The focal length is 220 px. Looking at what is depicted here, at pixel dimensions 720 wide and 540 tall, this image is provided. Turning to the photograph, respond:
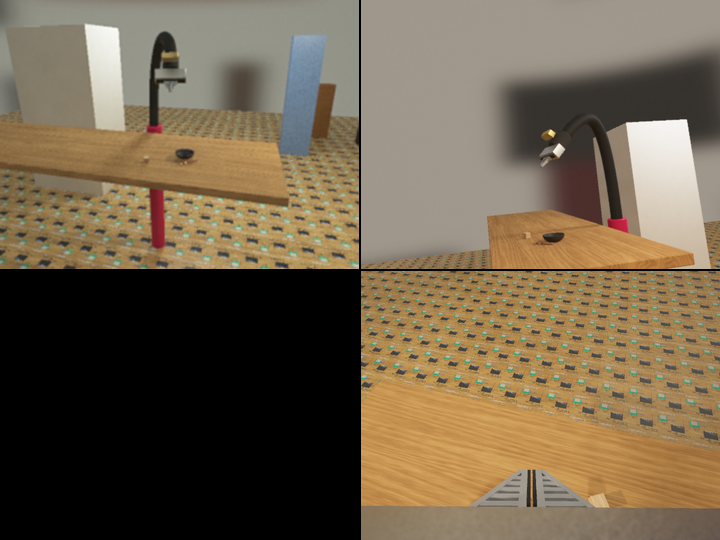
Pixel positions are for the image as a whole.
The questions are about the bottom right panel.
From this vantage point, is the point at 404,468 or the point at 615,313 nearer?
the point at 404,468

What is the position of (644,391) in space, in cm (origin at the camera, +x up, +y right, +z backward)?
(9.0, 68.5, -153.3)

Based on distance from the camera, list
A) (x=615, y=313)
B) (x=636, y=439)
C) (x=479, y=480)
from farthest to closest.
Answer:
(x=615, y=313) > (x=636, y=439) > (x=479, y=480)

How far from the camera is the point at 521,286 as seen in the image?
2324 mm

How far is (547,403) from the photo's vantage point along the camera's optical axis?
57.59 inches

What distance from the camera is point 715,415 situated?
1.434m

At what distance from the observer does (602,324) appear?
6.410 ft

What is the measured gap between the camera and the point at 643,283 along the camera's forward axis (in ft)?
7.745

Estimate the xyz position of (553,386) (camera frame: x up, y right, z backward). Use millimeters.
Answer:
(133, 83, -1546)

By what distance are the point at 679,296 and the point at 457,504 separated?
2.641m

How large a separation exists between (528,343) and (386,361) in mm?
1132

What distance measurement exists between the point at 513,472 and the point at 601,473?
154 millimetres

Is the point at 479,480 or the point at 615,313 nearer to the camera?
the point at 479,480

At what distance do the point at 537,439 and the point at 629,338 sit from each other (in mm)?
1695

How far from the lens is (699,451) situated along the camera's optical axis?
42.6cm

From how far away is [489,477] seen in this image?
0.385 m

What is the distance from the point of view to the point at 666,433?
135.4 cm

